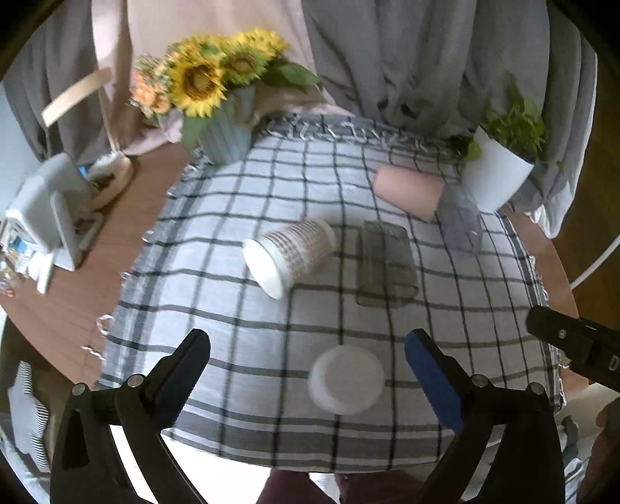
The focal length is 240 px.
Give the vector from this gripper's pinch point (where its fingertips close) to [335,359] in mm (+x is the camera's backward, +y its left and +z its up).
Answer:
(-55, -23, -45)

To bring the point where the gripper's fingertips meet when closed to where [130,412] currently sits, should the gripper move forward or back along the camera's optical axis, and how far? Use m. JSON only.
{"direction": "back", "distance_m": 0.083}

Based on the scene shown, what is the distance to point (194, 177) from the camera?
1.350 feet

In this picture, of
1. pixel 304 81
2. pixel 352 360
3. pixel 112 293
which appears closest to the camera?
pixel 352 360

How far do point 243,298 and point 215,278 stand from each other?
49mm

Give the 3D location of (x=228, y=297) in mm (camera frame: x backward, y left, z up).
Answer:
(-279, 97, -42)

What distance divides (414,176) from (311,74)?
287mm

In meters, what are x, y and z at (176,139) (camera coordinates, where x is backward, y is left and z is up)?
(-0.512, 0.355, 0.335)

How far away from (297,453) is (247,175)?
43.5cm

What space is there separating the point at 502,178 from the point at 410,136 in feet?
0.792

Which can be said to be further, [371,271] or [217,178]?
[217,178]

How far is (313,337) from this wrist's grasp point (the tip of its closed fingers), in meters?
0.135

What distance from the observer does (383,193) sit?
361mm

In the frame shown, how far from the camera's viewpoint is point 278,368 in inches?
9.30

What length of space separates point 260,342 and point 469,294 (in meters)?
0.294

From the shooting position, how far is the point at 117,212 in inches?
14.66

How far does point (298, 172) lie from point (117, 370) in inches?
17.14

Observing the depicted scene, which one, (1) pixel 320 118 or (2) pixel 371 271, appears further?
(1) pixel 320 118

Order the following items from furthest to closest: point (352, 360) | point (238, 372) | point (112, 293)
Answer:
point (112, 293)
point (238, 372)
point (352, 360)

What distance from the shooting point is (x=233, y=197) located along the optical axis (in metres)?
0.377

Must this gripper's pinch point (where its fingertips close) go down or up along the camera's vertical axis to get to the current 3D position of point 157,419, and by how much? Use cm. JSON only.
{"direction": "down", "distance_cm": 1.7}

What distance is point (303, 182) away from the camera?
403mm

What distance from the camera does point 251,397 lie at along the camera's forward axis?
8.50 inches

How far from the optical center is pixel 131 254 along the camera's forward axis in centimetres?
31.5

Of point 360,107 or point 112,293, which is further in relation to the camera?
point 360,107

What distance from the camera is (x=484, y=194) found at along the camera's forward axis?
37.2cm

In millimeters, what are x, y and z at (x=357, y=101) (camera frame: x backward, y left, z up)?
(-459, -119, 381)
